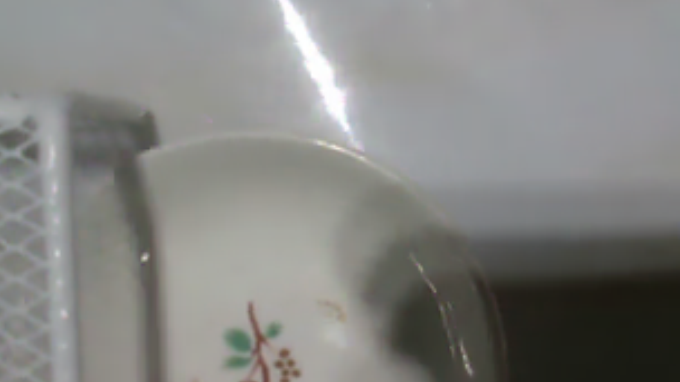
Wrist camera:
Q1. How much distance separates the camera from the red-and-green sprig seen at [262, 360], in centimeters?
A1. 22.4 cm

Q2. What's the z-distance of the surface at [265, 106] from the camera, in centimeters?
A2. 22.3 cm

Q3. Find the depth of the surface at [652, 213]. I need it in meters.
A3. 0.221 m

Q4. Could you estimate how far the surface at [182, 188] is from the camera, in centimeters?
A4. 22.4 cm

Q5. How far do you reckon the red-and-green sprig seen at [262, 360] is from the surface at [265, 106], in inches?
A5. 2.2 in

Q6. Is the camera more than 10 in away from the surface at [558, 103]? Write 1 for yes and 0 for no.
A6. 0

